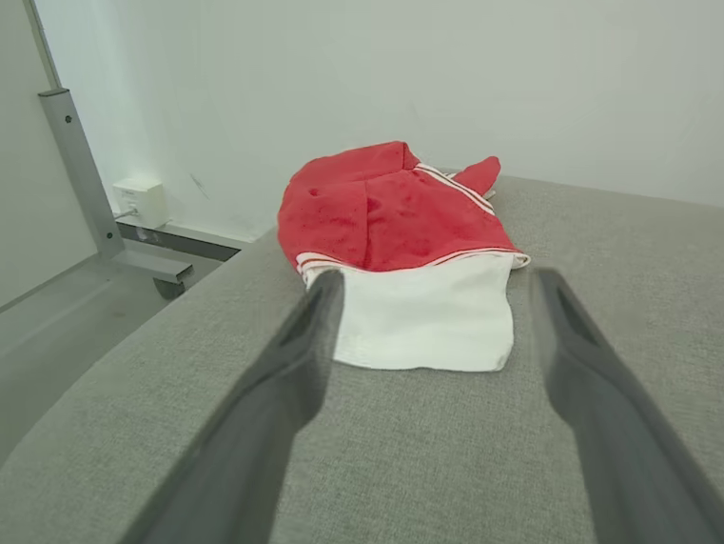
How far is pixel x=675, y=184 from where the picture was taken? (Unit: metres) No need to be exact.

Looks like 0.58 metres.

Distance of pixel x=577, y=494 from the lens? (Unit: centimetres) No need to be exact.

Approximately 19 centimetres.

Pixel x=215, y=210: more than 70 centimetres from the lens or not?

yes

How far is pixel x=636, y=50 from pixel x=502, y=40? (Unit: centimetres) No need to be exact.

My estimate is 17 centimetres.

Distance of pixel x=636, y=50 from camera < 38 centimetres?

no

